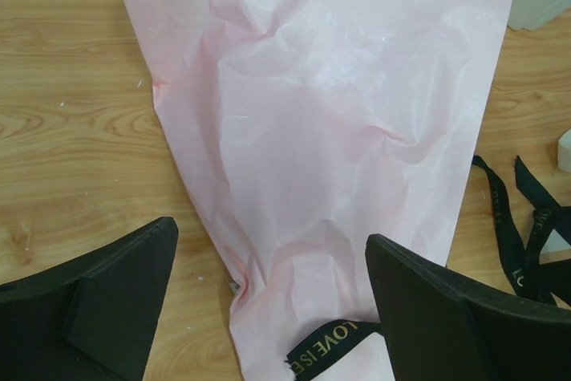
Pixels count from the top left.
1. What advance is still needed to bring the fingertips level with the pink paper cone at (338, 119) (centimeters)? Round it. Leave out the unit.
12
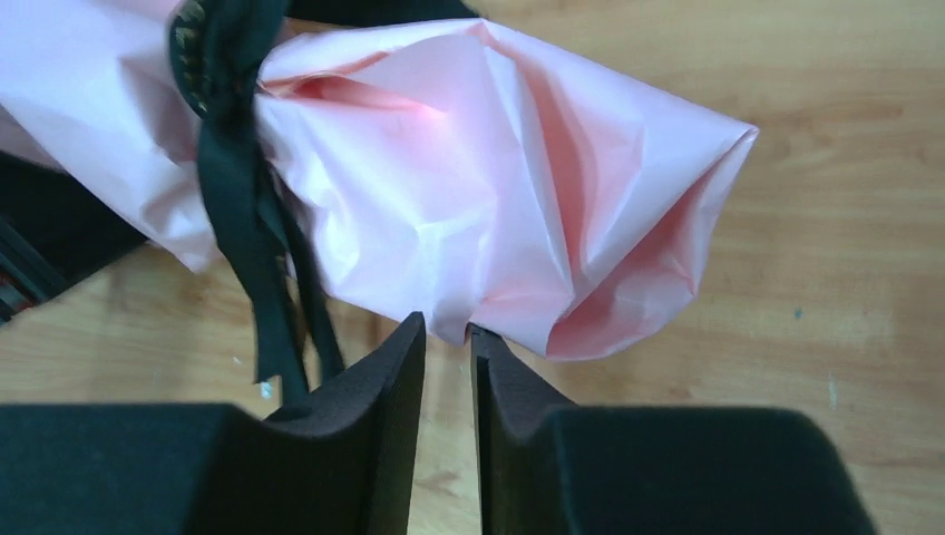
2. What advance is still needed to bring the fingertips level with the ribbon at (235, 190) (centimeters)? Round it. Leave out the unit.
6
